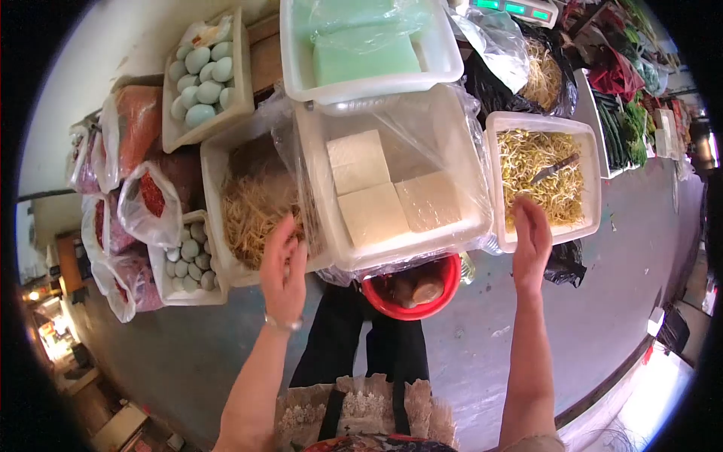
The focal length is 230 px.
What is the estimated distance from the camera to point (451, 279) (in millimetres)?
578

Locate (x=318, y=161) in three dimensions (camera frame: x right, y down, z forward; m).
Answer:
(-0.090, -0.114, 0.386)

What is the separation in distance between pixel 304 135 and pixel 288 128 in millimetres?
43

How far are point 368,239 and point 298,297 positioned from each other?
0.618 ft

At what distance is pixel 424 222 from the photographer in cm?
44.5

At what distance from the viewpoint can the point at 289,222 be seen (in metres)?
0.330

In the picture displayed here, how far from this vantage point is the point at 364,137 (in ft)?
1.398

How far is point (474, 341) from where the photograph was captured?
3.280ft

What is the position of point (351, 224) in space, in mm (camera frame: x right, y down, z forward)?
(-34, -4, 427)

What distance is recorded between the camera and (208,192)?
1.287 ft

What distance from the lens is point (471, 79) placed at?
15.89 inches

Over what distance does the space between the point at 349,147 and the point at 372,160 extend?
5.3cm

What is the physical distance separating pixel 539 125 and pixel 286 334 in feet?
2.244

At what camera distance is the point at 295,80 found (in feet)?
0.874

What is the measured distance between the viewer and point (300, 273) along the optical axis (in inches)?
11.43

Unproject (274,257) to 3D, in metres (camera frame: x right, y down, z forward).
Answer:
(-0.126, 0.041, 0.285)
